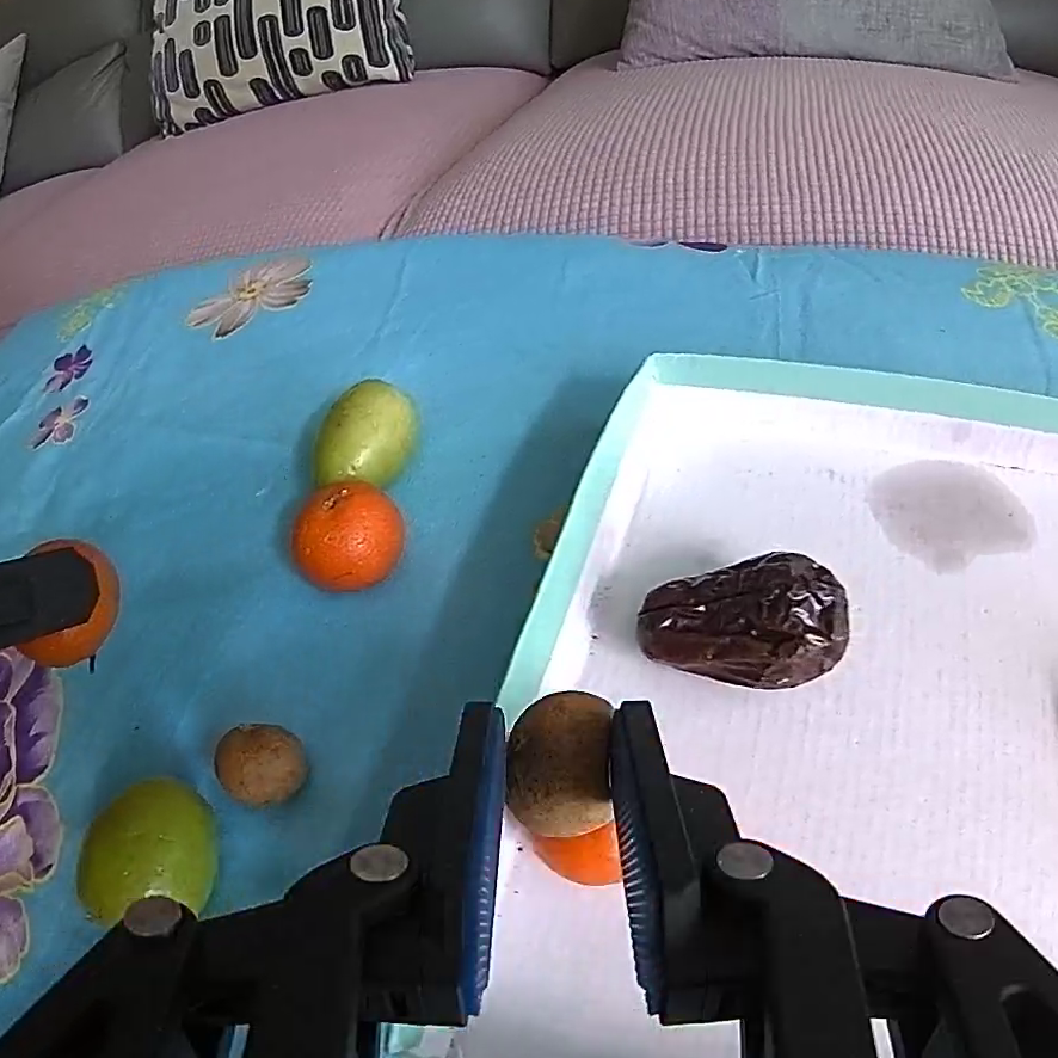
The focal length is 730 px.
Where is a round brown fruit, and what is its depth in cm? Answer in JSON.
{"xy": [559, 763], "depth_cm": 12.5}
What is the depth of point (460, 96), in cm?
70.4
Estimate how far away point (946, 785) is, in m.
0.162
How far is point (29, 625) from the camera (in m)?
0.134
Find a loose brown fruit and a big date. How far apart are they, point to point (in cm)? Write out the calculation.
Loose brown fruit: pixel (260, 763), depth ≈ 18.4 cm
Big date: pixel (746, 620), depth ≈ 17.6 cm
Gap across the image ≈ 13.5 cm
Depth gap = 18.4 - 17.6 = 0.8 cm
Distance = √(gap across the image² + depth gap²) = √(13.5² + 0.8²) = 13.5 cm
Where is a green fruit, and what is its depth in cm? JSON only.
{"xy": [149, 850], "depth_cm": 15.7}
